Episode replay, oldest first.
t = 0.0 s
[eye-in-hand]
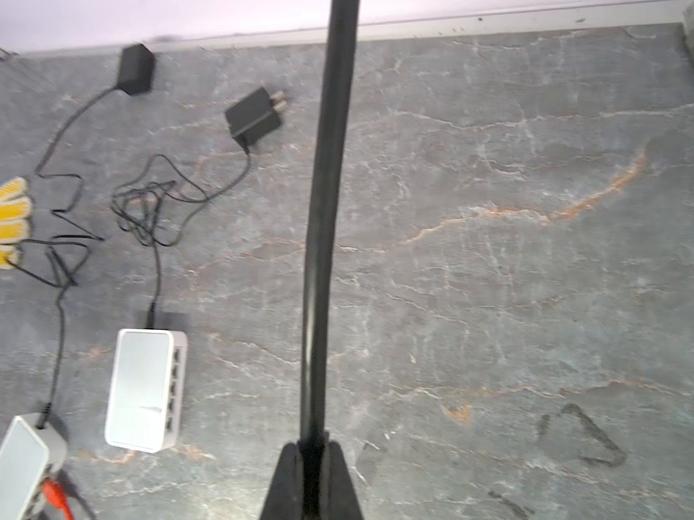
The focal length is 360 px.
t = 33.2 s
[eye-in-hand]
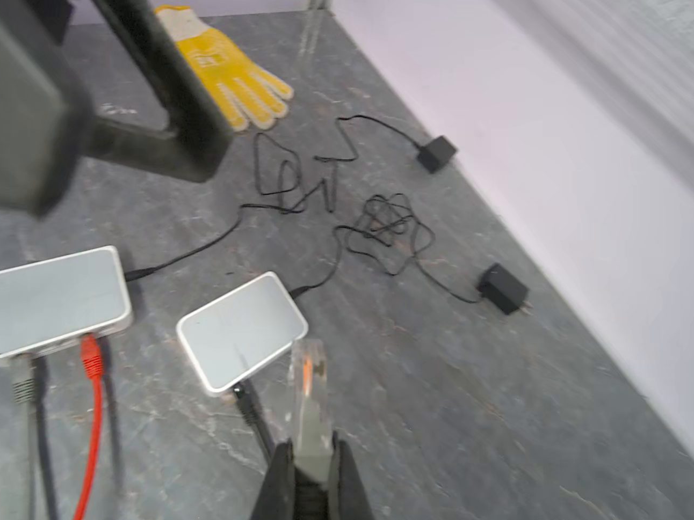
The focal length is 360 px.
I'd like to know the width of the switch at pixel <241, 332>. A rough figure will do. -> 7 cm
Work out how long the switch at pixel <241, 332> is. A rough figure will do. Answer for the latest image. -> 11 cm
